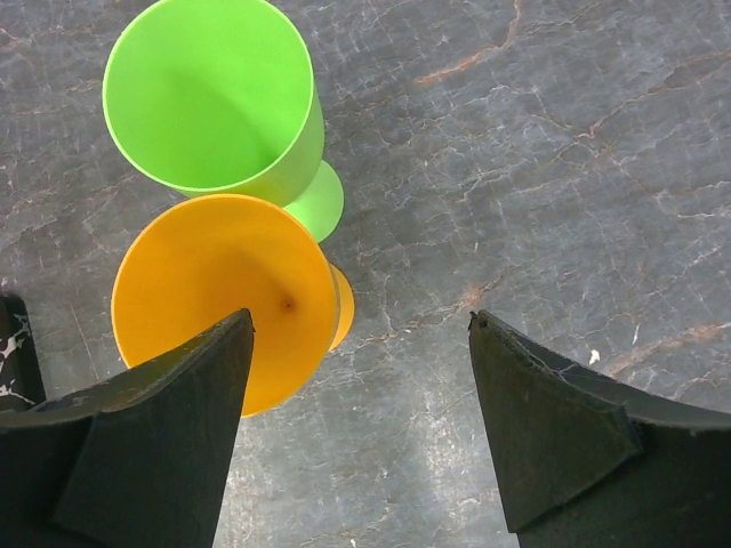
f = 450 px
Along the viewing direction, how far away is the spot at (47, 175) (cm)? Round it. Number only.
35
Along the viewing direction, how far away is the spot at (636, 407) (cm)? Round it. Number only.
7
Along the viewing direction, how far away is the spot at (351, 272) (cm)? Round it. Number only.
33
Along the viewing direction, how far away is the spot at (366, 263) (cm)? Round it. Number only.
33
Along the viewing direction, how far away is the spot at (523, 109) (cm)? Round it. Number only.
33
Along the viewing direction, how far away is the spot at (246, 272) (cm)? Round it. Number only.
23
